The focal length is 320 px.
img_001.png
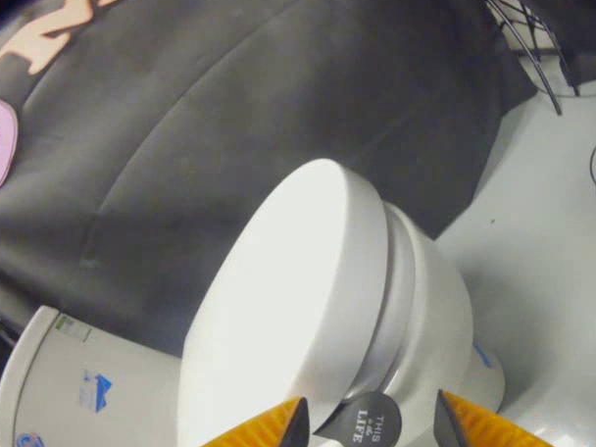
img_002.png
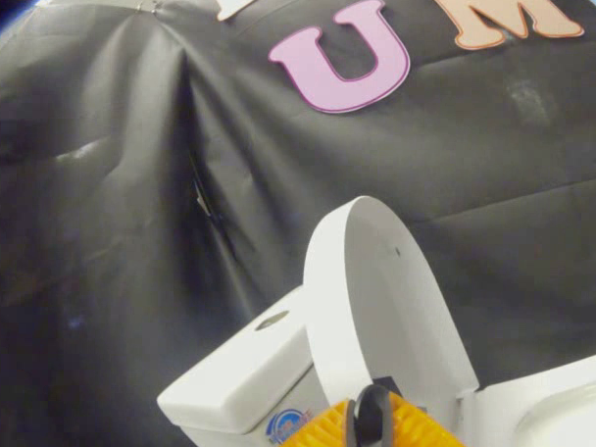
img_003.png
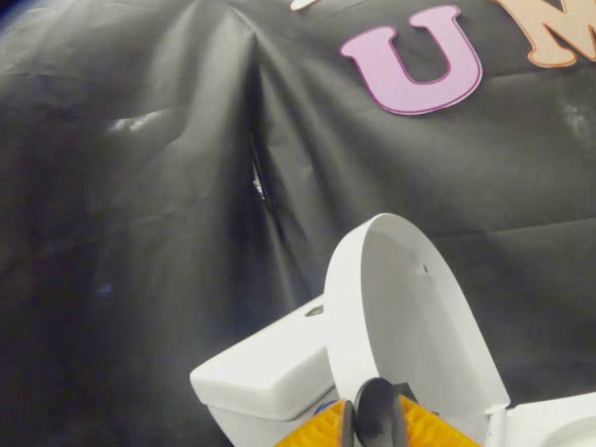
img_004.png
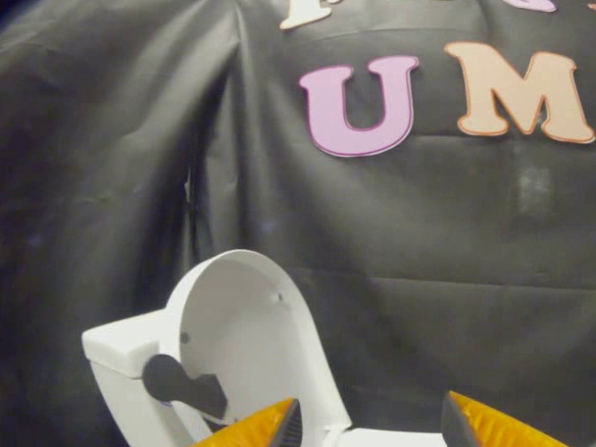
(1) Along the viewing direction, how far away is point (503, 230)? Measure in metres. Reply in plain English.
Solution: From the lens, point (503, 230) is about 0.417 meters away.
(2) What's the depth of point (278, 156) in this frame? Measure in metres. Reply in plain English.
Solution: The distance between the lens and point (278, 156) is 0.600 meters.
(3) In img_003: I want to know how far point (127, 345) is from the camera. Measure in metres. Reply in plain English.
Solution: The image puts point (127, 345) at a depth of 0.408 meters.
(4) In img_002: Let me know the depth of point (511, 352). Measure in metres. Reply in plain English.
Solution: By my estimate, point (511, 352) is 0.387 meters from the camera.
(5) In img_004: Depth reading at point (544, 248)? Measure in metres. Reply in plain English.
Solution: From where the picture was taken, point (544, 248) is about 0.394 meters away.
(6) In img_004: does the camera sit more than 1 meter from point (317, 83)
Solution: nope
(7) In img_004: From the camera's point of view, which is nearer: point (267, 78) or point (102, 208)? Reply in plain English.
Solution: Out of point (267, 78) and point (102, 208), closest to the camera is point (102, 208).
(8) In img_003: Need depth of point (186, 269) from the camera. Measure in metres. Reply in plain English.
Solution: The image puts point (186, 269) at a depth of 0.475 meters.
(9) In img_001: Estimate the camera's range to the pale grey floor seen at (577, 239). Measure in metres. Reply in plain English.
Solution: Along the camera's viewing axis, the pale grey floor seen at (577, 239) is 0.306 meters out.
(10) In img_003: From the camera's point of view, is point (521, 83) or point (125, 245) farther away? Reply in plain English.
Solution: Between point (125, 245) and point (521, 83), the more distant from the lens is point (125, 245).
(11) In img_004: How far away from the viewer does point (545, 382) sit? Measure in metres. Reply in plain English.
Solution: Point (545, 382) lies at roughly 0.358 meters from the camera.
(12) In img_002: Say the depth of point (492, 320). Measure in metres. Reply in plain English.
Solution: Relative to the camera, point (492, 320) sits at a depth of 0.399 meters.
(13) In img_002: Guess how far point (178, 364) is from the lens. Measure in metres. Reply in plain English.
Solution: The image puts point (178, 364) at a depth of 0.436 meters.
